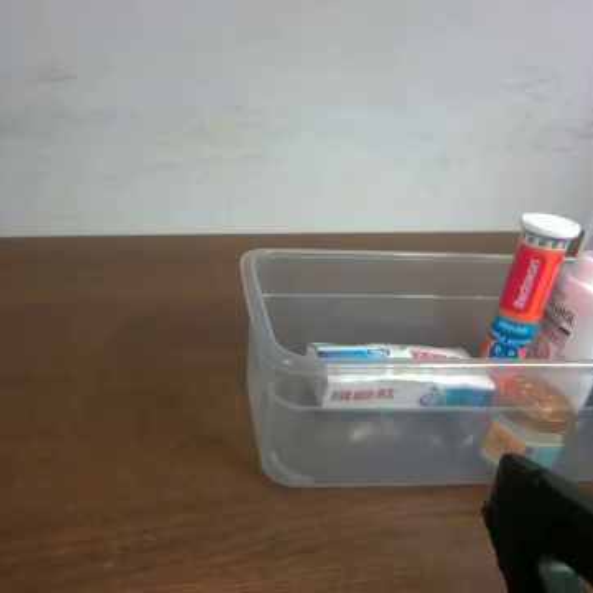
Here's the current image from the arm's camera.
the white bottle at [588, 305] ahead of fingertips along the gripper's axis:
0.240 m
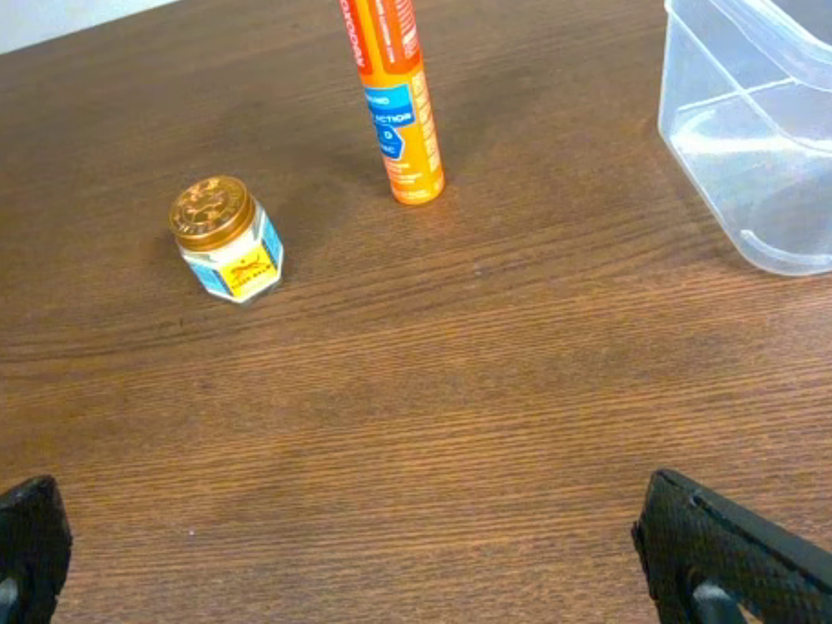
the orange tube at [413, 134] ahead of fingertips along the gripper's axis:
0.208 m
